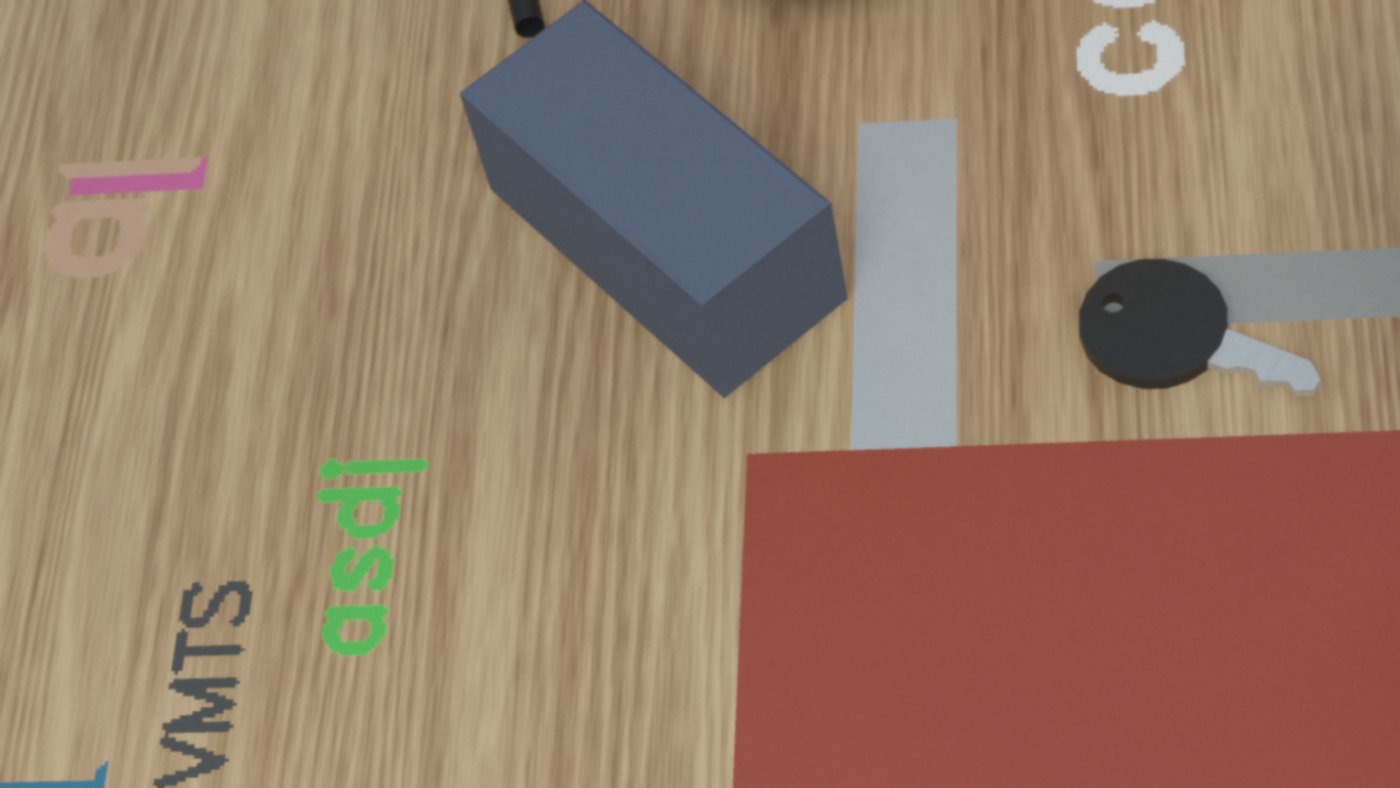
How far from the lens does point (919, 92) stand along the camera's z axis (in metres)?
0.59

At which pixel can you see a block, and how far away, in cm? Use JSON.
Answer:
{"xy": [657, 197], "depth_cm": 54.8}

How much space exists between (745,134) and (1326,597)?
0.425 feet

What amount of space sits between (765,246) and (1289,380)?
0.310 ft

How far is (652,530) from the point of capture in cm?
54.8

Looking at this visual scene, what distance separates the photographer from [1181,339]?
1.807 ft

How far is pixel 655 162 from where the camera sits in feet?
1.81

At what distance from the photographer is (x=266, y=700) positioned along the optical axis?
540 millimetres

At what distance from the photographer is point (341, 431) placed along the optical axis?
0.57 metres

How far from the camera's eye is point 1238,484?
536mm

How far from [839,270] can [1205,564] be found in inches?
3.35

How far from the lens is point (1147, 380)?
1.795ft

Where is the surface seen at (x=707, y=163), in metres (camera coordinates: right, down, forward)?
(0.001, -0.041, 0.550)

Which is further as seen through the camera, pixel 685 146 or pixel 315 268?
pixel 315 268

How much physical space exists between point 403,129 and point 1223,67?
15.8 centimetres

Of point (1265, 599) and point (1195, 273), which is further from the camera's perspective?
point (1195, 273)

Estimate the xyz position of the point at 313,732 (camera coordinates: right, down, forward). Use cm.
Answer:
(-6.6, 5.8, 53.5)
